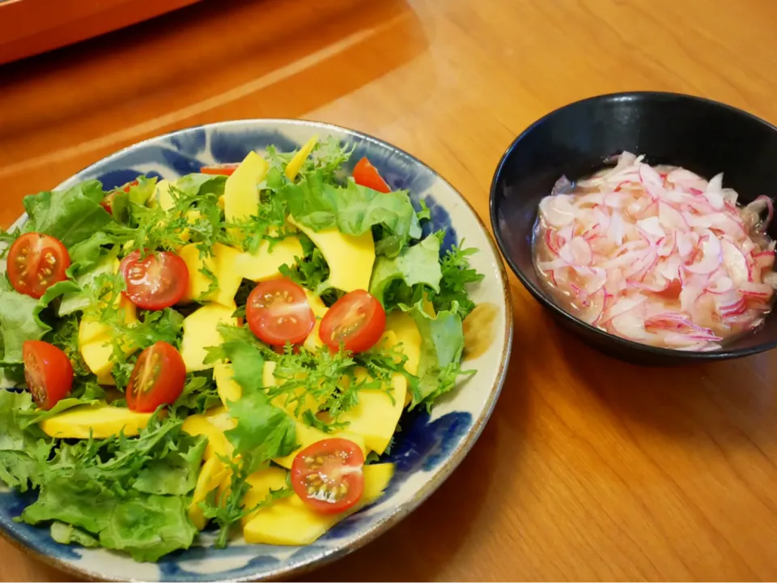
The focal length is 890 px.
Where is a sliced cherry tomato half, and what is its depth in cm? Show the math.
Pixel: (329, 475)
Edges: (310, 505), (350, 440)
Size in pixels = √((350 − 310)² + (505 − 440)²) = 76 px
True size ≈ 2.8 cm
Depth = focal length × true size ÷ size in pixels = 890 × 2.8 ÷ 76 = 32.8 cm
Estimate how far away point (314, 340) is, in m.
0.364
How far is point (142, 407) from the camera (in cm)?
34.8
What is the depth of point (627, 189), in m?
0.426
